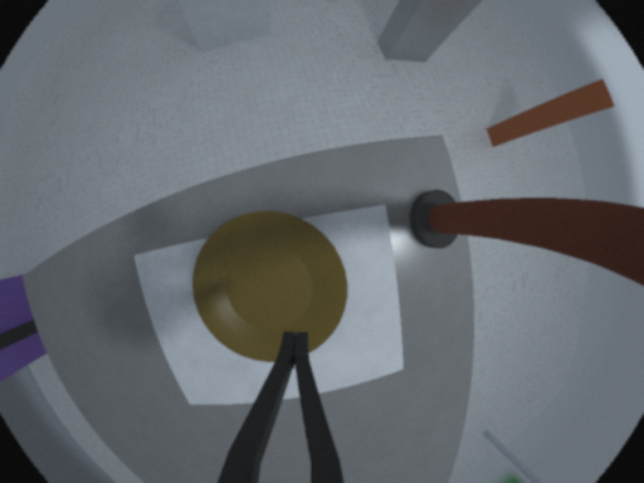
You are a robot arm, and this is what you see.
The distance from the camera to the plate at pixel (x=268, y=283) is 11.6 inches.
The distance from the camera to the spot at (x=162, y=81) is 41.3 inches.
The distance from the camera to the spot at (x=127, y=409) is 10.6 inches.
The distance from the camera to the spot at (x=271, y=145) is 46.9 inches.
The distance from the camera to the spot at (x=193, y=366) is 11.4 inches.
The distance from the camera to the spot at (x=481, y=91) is 54.2 inches.
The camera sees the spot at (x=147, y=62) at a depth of 39.5 inches.
